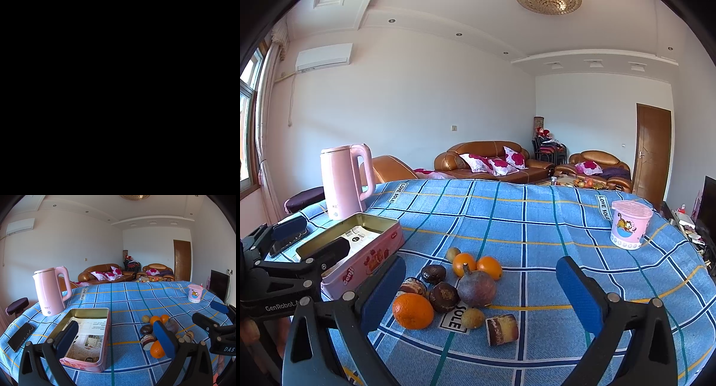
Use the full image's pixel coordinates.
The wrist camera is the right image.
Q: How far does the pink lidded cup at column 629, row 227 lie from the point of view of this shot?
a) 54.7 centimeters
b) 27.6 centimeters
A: b) 27.6 centimeters
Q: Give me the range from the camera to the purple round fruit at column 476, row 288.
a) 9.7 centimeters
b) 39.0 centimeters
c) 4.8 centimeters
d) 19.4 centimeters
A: d) 19.4 centimeters
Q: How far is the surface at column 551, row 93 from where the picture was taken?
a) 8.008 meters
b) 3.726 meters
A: b) 3.726 meters
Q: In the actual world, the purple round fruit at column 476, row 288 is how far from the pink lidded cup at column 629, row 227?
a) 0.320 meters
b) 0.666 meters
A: a) 0.320 meters
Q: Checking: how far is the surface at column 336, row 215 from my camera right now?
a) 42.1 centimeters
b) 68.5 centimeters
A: a) 42.1 centimeters
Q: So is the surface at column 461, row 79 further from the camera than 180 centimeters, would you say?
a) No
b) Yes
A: b) Yes
